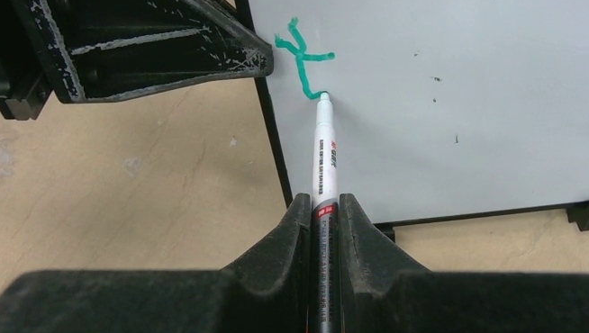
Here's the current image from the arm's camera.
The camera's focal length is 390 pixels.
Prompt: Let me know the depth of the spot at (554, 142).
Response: It's 22.7 centimeters away.

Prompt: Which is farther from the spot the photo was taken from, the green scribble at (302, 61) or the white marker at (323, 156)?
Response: The green scribble is the farther one.

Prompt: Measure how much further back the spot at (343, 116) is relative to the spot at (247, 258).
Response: Something like 12.6 centimeters.

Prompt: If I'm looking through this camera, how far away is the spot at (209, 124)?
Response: 33.4 centimeters or so.

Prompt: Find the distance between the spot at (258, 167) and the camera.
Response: Depth: 32.5 centimeters.

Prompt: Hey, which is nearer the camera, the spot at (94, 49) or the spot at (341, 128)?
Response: the spot at (94, 49)

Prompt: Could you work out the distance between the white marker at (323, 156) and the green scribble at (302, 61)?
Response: Estimated: 5.5 centimeters.

